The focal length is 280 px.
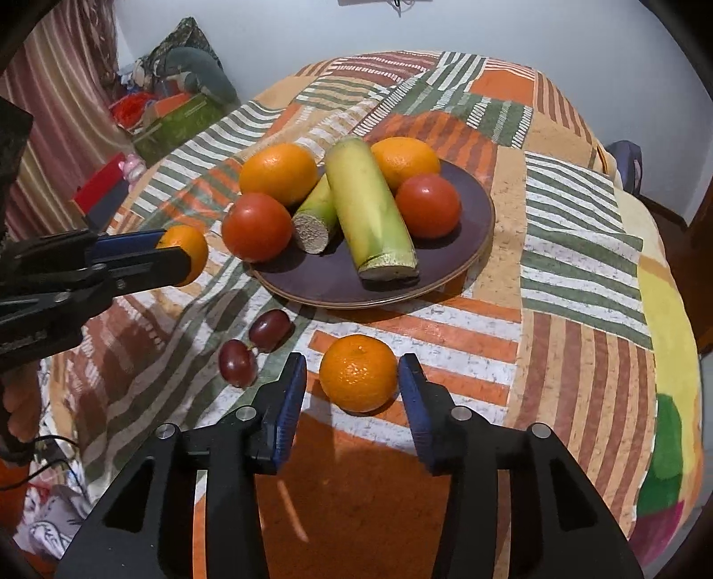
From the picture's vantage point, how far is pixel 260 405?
0.081 meters

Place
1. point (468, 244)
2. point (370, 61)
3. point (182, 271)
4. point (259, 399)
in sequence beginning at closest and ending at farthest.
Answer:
point (259, 399) → point (182, 271) → point (468, 244) → point (370, 61)

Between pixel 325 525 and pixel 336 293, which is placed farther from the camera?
pixel 336 293

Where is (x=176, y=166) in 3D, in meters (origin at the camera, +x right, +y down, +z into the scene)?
(-0.263, -0.196, 0.326)

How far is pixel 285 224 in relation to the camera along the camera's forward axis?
0.567 ft

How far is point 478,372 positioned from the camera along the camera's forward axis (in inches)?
5.07

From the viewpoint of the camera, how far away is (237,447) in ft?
0.201

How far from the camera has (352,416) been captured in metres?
0.126

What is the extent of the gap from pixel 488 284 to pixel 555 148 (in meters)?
0.319

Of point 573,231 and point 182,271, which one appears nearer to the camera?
point 182,271

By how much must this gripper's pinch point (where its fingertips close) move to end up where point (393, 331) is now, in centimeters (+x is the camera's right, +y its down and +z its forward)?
(2.4, -1.7, 2.1)

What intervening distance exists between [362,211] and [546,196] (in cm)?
18.7

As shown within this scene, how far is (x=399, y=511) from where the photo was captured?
0.093 metres

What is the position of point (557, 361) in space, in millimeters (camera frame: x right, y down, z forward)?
(118, 38, 120)

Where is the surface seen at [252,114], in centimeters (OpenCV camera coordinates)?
(-17.1, -32.1, 39.0)

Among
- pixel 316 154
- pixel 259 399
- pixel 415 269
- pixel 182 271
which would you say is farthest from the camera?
pixel 316 154

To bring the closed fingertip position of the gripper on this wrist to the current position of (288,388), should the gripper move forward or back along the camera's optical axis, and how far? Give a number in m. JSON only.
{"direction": "back", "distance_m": 0.039}

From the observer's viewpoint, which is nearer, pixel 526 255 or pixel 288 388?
pixel 288 388

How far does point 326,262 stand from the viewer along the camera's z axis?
0.637 feet

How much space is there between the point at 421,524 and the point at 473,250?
0.151 m

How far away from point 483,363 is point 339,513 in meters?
0.103

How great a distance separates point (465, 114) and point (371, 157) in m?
0.242

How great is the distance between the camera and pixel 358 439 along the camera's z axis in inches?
4.65

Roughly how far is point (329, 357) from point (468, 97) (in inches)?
17.48

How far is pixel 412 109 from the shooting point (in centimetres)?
33.0

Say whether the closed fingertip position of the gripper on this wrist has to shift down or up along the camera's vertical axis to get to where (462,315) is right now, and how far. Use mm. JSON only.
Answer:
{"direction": "up", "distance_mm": 25}

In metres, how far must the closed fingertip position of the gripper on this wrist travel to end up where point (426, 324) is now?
0.050
